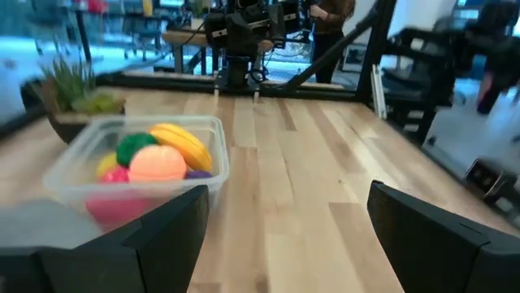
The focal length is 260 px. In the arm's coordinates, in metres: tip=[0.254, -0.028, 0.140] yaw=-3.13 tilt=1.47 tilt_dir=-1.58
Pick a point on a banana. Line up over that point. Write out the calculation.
Banana: at (171, 134)
Going straight down, the gripper lands: below the picture
Offset right in the picture ~ -0.116 m
Offset up in the picture ~ 0.211 m
Picture right, in the arm's axes = (cos(yaw), sin(yaw)) = (cos(-3.13), sin(-3.13)) = (-1.000, -0.012)
Picture up, in the arm's axes = (-sin(yaw), cos(yaw)) = (0.012, -1.000)
Move = offset right * picture right + offset up * picture up = -0.116 * (-1.000, -0.012) + 0.211 * (0.012, -1.000) = (0.119, -0.210) m
New position = tip + move = (0.254, -0.028) + (0.119, -0.210) = (0.373, -0.238) m
Distance to move = sqrt(0.119**2 + (-0.210)**2) = 0.241 m
Lined up already (within 0.02 m)? 0.241 >= 0.02, so no
